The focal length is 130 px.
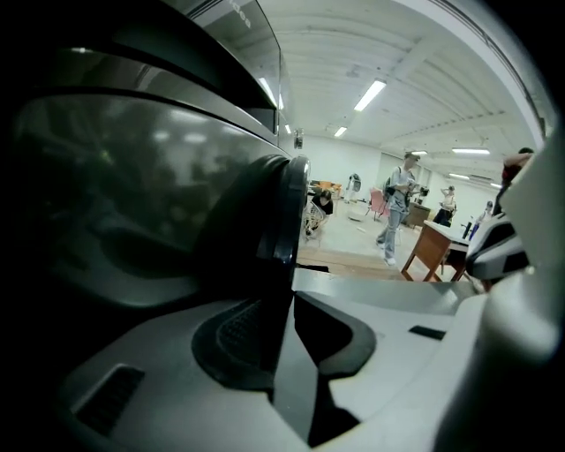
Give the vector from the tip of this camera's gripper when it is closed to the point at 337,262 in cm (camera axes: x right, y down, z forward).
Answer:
(57.2, 34.2, 123.3)

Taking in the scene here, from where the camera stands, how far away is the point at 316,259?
4.444 feet

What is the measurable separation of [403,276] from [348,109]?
4.235m

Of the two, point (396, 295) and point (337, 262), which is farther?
point (337, 262)

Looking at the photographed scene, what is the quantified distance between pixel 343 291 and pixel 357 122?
5.166 metres

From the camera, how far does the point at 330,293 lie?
800 millimetres

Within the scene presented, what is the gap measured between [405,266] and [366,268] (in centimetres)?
56.2

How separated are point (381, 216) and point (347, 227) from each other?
227.4cm

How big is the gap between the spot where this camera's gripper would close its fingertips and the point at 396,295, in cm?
116.5

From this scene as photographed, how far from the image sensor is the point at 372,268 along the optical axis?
1.271m

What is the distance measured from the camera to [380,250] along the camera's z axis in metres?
2.021

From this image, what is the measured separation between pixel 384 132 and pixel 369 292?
219.97 inches

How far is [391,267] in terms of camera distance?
51.48 inches

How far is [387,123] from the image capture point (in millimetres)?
2859

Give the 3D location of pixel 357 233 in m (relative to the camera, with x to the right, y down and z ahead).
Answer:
(1.571, 0.165, 2.600)

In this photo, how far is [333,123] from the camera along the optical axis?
158.57 inches

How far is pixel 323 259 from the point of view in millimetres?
1389

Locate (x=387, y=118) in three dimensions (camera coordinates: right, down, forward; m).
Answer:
(2.970, -3.071, 2.618)

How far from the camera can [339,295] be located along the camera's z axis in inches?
30.96

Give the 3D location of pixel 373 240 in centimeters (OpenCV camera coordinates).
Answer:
(179.8, 29.6, 235.5)

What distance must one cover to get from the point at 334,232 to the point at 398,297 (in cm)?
181.9
